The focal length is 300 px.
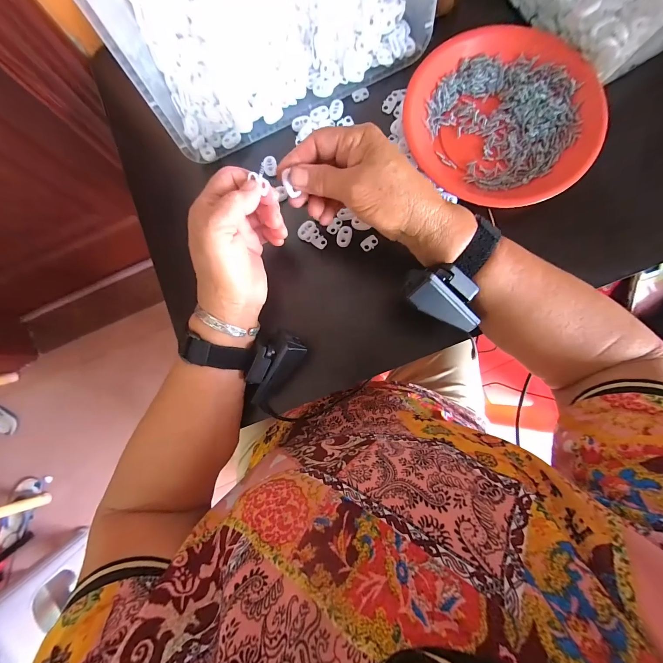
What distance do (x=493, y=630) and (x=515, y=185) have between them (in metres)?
0.36

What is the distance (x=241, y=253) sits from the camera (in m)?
0.23

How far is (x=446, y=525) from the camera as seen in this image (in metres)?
0.19

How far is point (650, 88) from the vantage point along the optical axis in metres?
0.34

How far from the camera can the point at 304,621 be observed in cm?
15.5

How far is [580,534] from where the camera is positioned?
6.75 inches

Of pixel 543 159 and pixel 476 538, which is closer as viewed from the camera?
pixel 476 538

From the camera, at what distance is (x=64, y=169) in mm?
720

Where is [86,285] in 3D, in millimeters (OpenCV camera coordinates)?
(-1006, -190, 1214)

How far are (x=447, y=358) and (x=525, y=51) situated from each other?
1.345ft

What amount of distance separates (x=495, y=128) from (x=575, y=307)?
0.714 ft

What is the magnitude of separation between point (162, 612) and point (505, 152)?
1.565ft

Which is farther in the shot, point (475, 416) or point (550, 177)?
point (475, 416)

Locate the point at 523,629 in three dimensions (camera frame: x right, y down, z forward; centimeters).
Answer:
(8.9, 13.9, 13.8)

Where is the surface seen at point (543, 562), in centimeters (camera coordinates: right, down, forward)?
(11.5, 12.6, 16.1)

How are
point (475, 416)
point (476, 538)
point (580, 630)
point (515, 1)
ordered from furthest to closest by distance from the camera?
point (475, 416) > point (515, 1) > point (476, 538) > point (580, 630)

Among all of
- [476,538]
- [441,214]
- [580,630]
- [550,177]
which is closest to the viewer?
[580,630]

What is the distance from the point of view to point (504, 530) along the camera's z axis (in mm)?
175

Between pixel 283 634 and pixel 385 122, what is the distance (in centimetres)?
44.4

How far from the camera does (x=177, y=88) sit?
1.027 ft

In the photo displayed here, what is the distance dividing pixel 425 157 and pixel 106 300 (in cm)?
144.1

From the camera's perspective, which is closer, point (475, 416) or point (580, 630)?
point (580, 630)

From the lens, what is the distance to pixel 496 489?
203 millimetres
